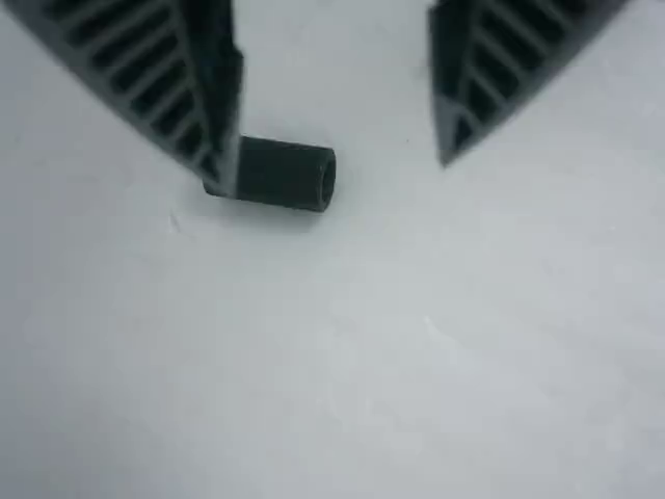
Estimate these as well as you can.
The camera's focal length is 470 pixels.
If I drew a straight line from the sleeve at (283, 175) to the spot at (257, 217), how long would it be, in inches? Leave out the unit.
1.6
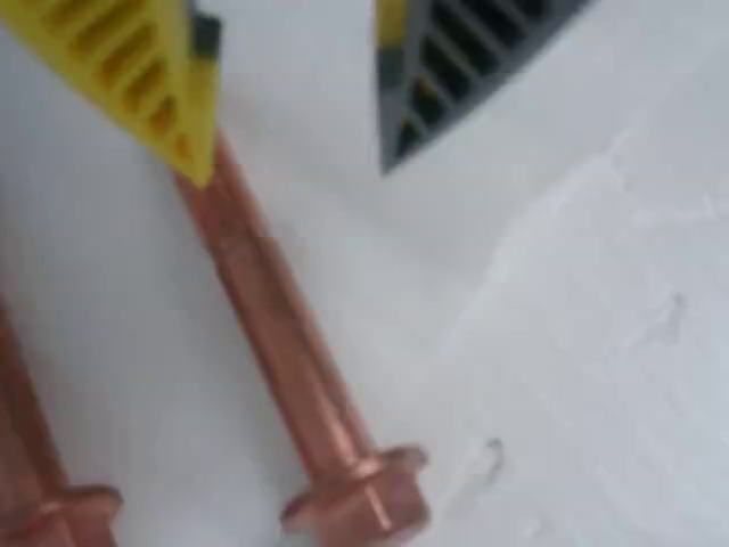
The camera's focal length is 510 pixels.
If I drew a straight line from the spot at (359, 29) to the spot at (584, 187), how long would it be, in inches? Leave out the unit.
3.7
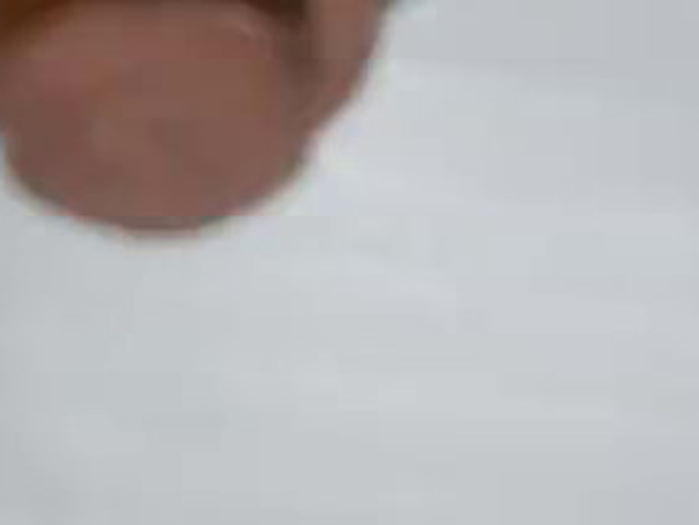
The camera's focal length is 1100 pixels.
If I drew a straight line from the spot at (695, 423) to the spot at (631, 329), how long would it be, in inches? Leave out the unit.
1.1
